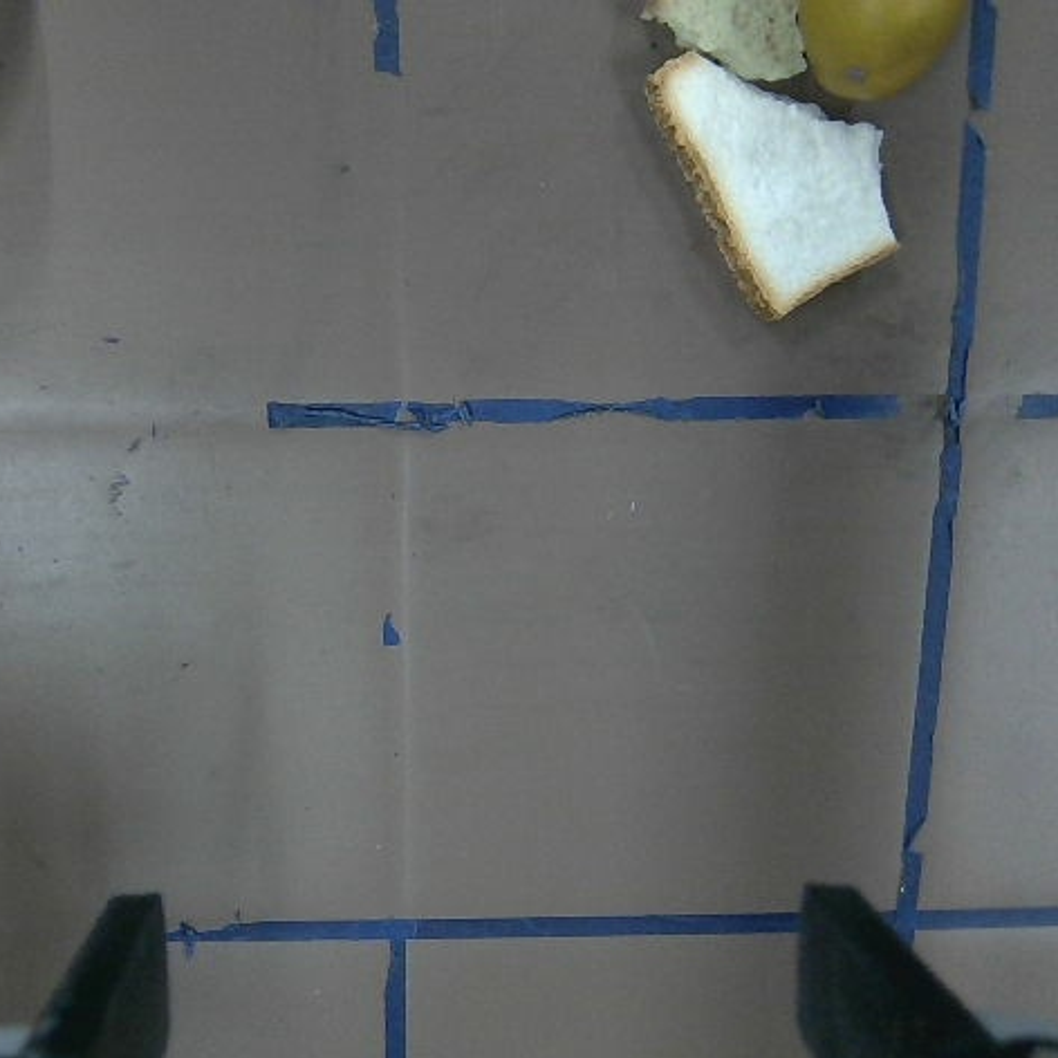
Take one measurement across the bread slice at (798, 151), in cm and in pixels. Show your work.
Real size ≈ 6.6 cm
Edge pixels: (700, 201), (856, 123)
Size in the image = √((856 − 700)² + (201 − 123)²) = 174 px
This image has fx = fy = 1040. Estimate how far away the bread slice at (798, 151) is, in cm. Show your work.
Depth = focal length × real size / size in the image = 1040 × 6.6 / 174 = 39.4 cm
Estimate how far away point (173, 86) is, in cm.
41.7
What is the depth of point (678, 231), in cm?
42.9
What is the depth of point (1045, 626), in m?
0.46
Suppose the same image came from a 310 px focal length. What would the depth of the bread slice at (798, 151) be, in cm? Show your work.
Depth = focal length × real size / size in the image = 310 × 6.6 / 174 = 11.8 cm
